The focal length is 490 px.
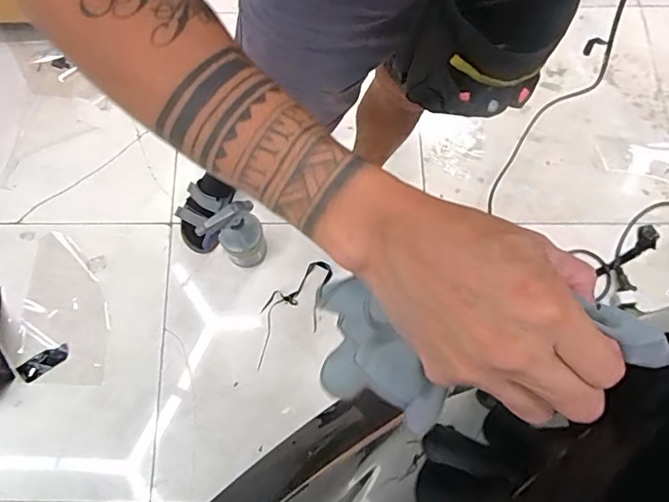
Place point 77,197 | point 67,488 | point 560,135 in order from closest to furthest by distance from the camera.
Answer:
point 67,488 < point 77,197 < point 560,135

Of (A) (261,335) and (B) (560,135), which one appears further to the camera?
(B) (560,135)

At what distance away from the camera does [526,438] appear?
0.940ft

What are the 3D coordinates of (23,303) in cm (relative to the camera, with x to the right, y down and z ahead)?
(-73.4, 12.4, 107.4)

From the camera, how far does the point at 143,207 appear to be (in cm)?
115.5

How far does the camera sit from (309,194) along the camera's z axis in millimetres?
232

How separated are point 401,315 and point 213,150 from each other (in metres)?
0.120

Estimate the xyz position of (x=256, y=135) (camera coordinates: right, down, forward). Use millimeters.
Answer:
(-38, -56, 228)

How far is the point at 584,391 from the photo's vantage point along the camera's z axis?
0.213 meters

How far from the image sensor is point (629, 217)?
4.084ft

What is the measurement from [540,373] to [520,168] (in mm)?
1149

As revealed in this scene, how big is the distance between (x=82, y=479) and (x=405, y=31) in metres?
1.083

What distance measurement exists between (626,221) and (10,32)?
1.673m

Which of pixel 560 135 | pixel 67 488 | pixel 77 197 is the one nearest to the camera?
pixel 67 488

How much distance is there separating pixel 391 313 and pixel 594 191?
1.199m

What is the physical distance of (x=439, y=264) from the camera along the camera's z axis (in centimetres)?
21.5

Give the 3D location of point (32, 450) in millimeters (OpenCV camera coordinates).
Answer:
(-658, 433, 1002)

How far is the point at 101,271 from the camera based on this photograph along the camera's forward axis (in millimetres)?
1097

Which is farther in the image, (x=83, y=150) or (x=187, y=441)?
(x=83, y=150)

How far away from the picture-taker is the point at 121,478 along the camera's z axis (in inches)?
40.43

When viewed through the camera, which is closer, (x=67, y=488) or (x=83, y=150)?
(x=67, y=488)

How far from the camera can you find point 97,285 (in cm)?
108.2

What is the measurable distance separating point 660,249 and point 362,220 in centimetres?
123.6
